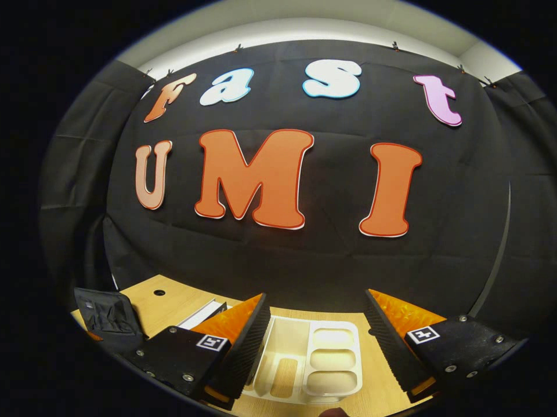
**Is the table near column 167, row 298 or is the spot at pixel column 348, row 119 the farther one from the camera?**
The table near column 167, row 298.

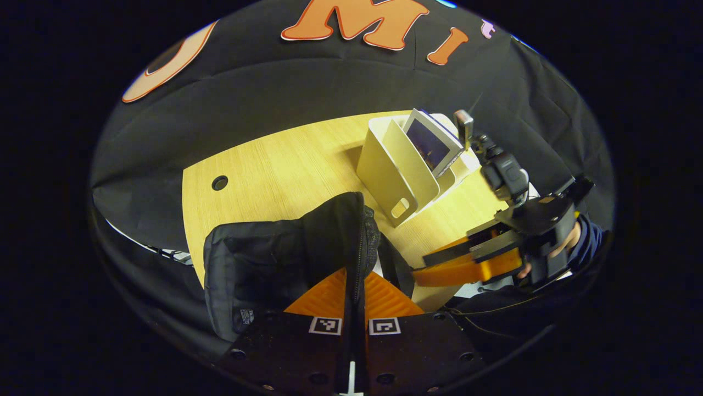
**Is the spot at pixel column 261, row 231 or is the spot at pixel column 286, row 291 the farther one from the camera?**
The spot at pixel column 261, row 231.

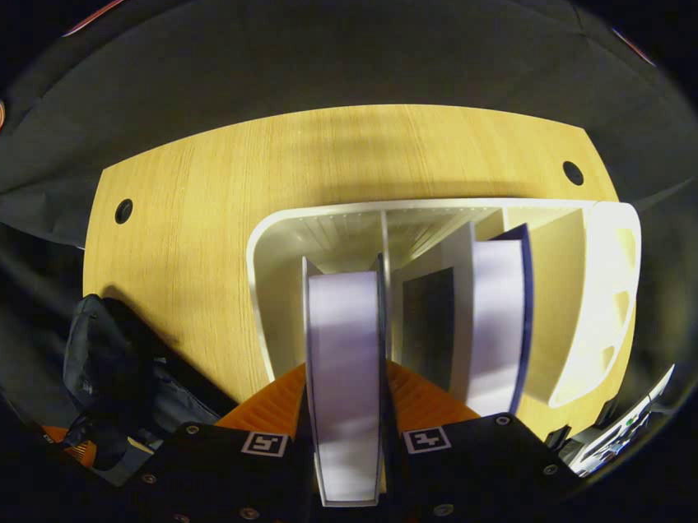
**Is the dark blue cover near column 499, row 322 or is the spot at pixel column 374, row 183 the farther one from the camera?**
The spot at pixel column 374, row 183.

